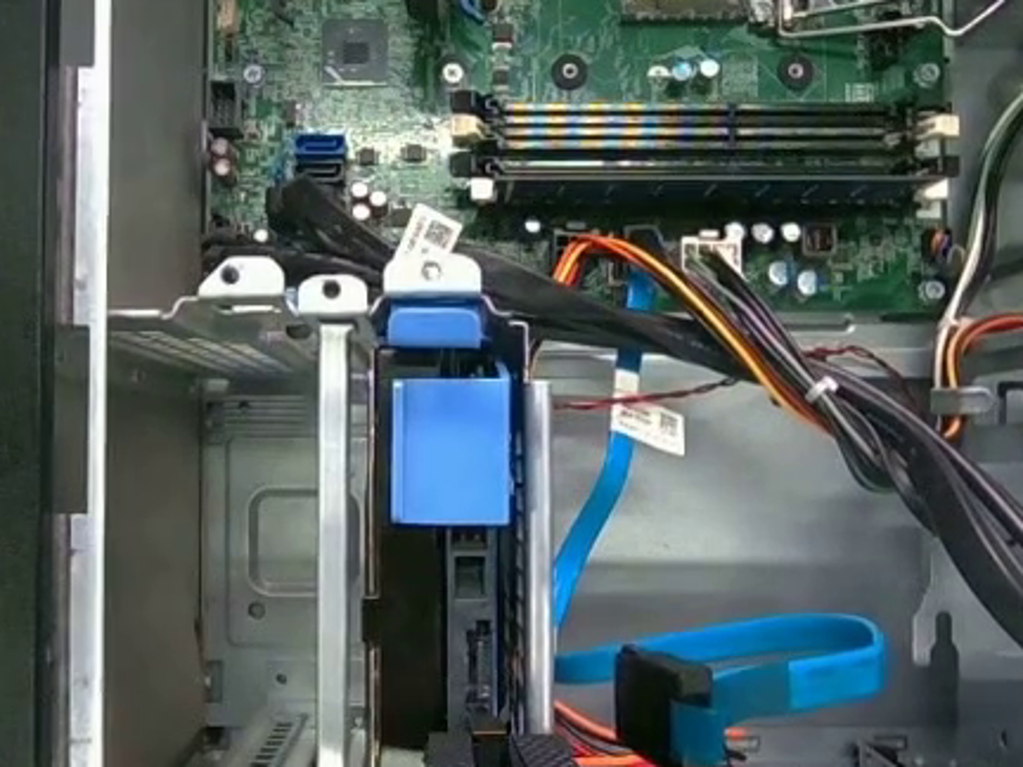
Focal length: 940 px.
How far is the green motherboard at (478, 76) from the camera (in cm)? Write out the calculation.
True size ≈ 24.3 cm
Endpoints: (214, 76), (946, 76)
Apparent size = 946 − 214 = 732 px
Depth = focal length × true size ÷ apparent size = 940 × 24.3 ÷ 732 = 31.2 cm
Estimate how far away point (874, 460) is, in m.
0.247
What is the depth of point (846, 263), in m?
0.309
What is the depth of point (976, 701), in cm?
29.9
